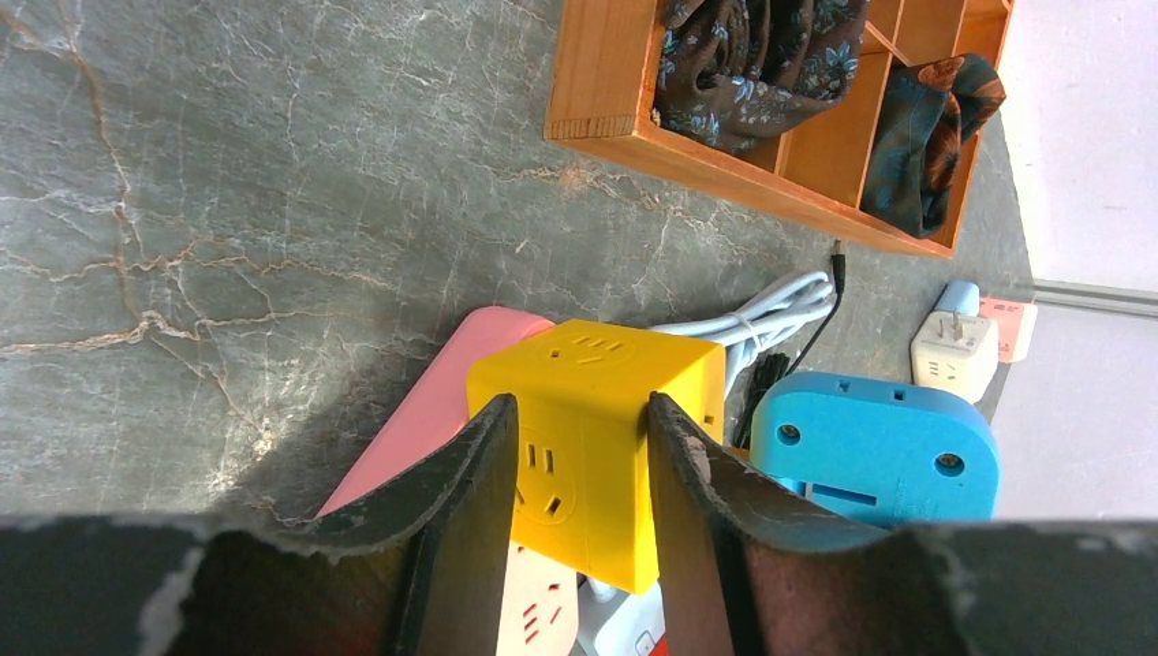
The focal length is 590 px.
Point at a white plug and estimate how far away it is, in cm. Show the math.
Location: (955, 342)
Edge pixels: (914, 338), (996, 366)
Size in the image = √((996 - 914)² + (366 - 338)²) = 87 px
Real size ≈ 7.5 cm
Depth = focal length · real size / size in the image = 590 · 7.5 / 87 = 50.9 cm
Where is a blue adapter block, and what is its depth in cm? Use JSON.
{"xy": [891, 447], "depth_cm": 13.8}
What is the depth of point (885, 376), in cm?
51.7
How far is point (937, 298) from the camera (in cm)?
56.4
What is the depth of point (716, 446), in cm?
10.6
